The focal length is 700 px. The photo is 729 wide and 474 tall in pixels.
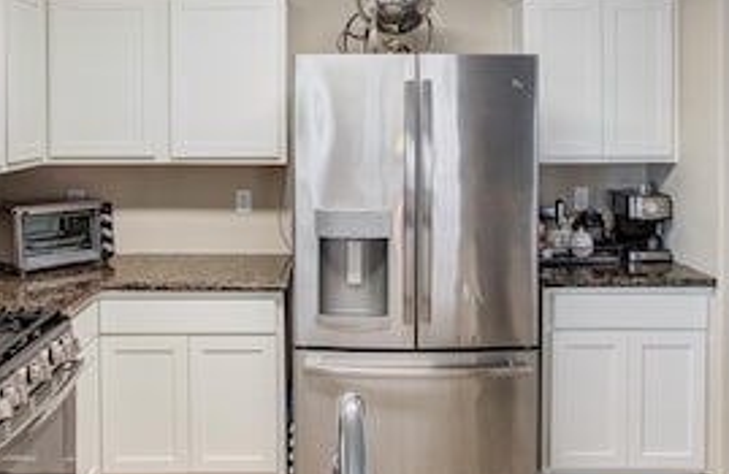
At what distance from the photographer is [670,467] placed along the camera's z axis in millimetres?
3310

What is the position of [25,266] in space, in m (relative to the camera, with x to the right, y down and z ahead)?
(-1.52, 0.11, 3.14)

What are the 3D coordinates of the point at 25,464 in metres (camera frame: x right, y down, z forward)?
(-1.01, 0.65, 2.19)

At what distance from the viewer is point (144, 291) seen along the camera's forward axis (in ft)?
9.98

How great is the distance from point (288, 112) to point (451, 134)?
93cm

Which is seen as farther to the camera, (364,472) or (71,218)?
(71,218)

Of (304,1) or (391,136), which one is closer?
(391,136)

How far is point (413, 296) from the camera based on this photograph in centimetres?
292

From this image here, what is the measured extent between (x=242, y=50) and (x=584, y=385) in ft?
7.03

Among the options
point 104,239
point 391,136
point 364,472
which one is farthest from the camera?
point 104,239

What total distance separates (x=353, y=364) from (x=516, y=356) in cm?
66

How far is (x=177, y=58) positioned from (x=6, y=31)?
0.74 m

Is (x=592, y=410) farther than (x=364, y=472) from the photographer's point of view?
Yes

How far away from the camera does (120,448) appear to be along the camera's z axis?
10.3ft

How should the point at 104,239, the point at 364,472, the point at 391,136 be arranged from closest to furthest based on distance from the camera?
the point at 364,472 → the point at 391,136 → the point at 104,239

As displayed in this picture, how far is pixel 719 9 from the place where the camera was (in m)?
2.92

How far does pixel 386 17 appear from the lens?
3.09 meters

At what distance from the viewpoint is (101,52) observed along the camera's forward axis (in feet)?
10.4

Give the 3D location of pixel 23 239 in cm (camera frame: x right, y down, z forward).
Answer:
(-153, -1, 313)

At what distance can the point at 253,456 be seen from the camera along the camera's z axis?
3.18m

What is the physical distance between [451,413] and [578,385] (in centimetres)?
64

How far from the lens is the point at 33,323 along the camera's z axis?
2.45 meters

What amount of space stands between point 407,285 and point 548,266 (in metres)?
0.84
